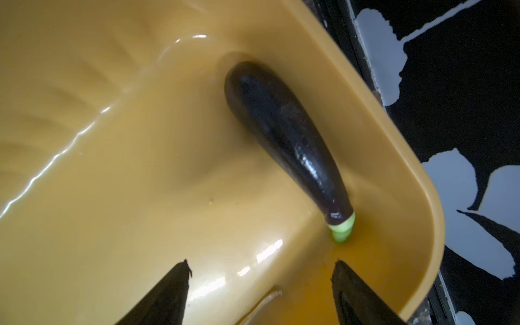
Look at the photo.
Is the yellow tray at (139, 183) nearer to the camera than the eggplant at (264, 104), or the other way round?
the eggplant
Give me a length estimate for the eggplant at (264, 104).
14.0 centimeters
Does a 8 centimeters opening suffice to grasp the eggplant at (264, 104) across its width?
yes
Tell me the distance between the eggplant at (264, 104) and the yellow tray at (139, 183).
11.1 centimeters
